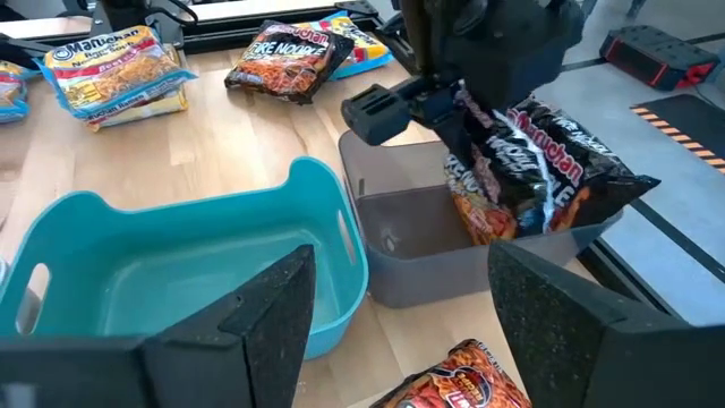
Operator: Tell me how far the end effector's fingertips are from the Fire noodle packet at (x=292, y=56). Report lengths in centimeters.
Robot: roughly 41.5 centimeters
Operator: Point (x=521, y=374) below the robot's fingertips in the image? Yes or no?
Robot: yes
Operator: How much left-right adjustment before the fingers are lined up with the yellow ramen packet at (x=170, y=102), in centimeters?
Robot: left by 24.0 centimeters
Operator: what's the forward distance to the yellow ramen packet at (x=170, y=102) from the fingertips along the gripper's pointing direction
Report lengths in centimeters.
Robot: roughly 35.4 centimeters
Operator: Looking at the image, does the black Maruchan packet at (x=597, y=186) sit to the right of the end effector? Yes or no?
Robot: yes
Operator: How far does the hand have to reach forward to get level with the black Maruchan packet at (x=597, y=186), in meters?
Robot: roughly 0.149 meters
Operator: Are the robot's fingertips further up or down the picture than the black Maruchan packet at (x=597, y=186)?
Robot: down
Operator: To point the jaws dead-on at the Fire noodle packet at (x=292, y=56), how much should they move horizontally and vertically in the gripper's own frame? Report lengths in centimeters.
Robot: left by 9.8 centimeters / up by 6.8 centimeters
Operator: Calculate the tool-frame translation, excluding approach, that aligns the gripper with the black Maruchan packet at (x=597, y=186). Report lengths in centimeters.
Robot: right by 15.4 centimeters / down by 2.3 centimeters
